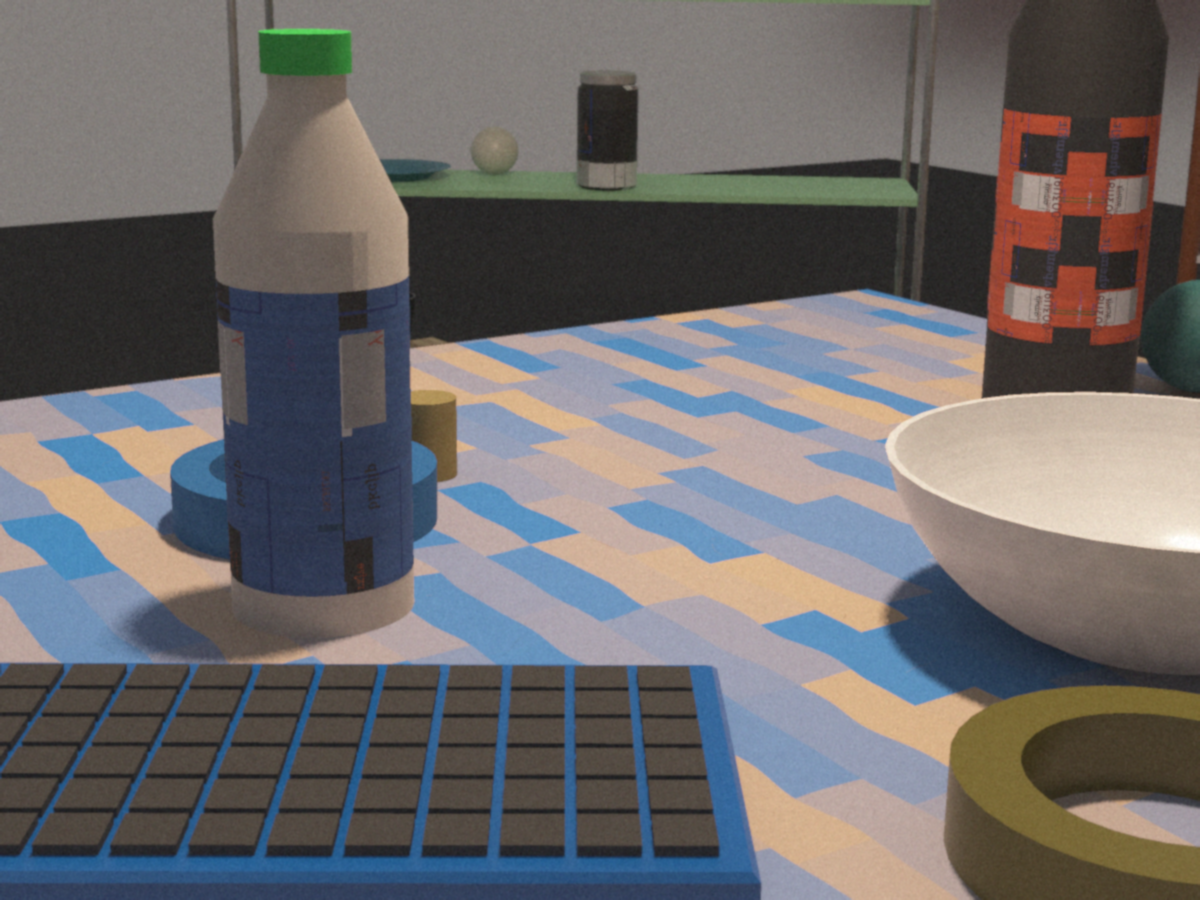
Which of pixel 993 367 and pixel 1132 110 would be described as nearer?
pixel 1132 110

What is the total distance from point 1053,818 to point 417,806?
6.30 inches

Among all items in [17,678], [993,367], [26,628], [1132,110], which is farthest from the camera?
[993,367]

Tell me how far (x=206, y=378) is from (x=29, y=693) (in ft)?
1.47

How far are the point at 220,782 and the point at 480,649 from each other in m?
0.15

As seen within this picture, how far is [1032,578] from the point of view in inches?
21.67

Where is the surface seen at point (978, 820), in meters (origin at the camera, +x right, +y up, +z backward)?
(0.095, -0.093, -0.444)

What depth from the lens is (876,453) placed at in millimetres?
828

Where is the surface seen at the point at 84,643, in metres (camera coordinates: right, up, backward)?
(-0.173, -0.065, -0.598)

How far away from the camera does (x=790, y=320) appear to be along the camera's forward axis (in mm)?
1109

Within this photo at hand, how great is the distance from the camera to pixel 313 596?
1.970ft

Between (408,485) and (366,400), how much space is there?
0.137 feet

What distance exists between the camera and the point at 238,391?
59.0cm

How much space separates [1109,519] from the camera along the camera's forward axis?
682mm

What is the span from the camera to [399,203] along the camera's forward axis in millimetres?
595

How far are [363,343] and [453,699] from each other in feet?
0.43

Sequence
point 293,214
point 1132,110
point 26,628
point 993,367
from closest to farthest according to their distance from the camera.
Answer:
point 293,214 → point 26,628 → point 1132,110 → point 993,367

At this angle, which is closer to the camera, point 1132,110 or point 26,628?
point 26,628

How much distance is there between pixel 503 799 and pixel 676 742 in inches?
2.27

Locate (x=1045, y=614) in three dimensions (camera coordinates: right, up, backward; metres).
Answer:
(0.141, -0.052, -0.561)

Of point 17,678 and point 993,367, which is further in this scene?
point 993,367

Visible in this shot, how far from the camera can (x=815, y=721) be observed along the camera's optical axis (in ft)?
1.79

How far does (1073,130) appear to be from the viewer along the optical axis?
84.5cm
